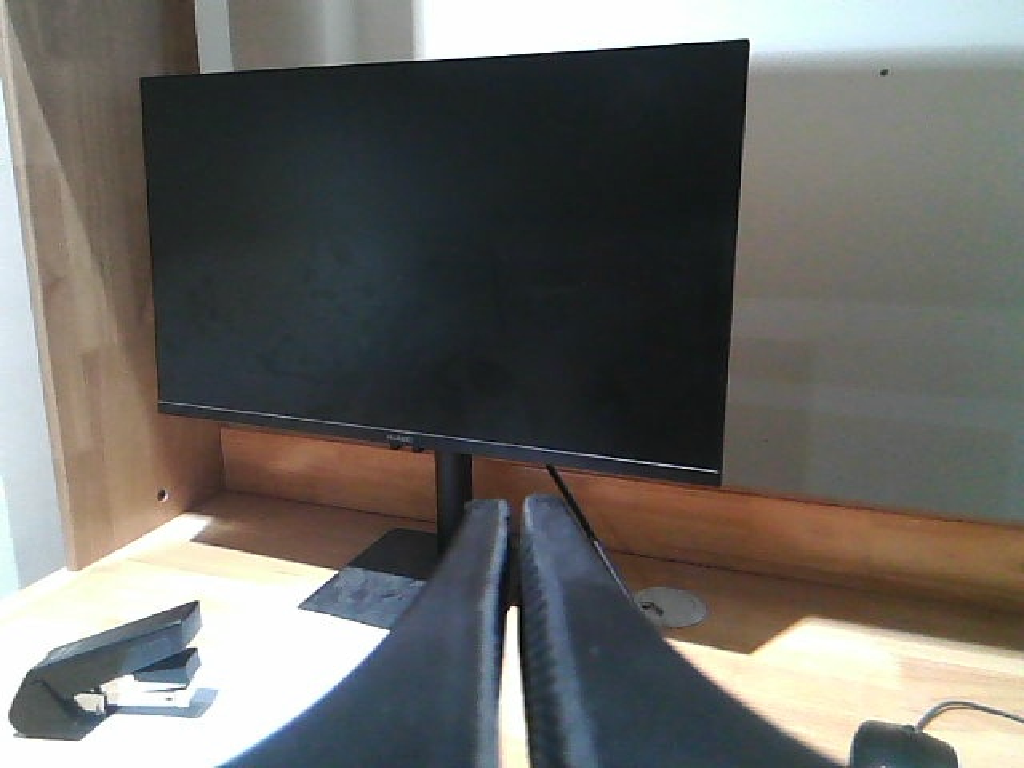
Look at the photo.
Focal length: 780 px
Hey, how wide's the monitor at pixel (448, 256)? Somewhere near 0.311 m.
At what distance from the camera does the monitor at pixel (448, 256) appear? 0.632 m or so.
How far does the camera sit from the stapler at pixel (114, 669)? 0.540 m.
